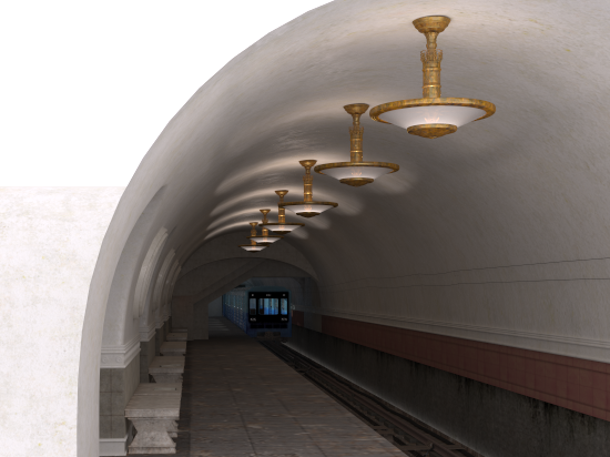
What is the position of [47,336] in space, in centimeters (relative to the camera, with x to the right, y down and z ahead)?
(-216, 90, 811)

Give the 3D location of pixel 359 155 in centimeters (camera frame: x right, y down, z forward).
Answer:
(64, -85, 1169)

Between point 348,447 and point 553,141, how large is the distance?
411cm

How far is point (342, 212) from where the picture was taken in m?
22.6

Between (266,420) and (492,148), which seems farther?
(266,420)

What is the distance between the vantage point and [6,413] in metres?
8.02

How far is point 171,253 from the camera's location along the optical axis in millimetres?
18216

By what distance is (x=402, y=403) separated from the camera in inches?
908

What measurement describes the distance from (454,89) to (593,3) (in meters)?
3.20

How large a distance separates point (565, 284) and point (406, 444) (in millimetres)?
6767

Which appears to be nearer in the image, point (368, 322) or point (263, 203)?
point (263, 203)

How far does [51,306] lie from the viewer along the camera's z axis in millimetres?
8154

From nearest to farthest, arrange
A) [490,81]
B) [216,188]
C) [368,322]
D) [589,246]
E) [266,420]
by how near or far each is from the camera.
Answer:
[490,81]
[589,246]
[266,420]
[216,188]
[368,322]

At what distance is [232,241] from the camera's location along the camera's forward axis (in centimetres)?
3556

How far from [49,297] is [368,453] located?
444 cm

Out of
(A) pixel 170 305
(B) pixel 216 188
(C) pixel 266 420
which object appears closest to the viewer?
(C) pixel 266 420

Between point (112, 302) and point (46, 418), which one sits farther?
point (112, 302)

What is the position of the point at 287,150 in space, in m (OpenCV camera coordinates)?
(-0.26, -1.18, 14.96)

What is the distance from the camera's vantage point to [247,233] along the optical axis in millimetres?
35658

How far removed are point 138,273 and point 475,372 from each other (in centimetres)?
746

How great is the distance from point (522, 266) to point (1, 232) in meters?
7.99

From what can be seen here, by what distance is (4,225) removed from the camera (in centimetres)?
847

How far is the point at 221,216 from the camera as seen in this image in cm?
2457
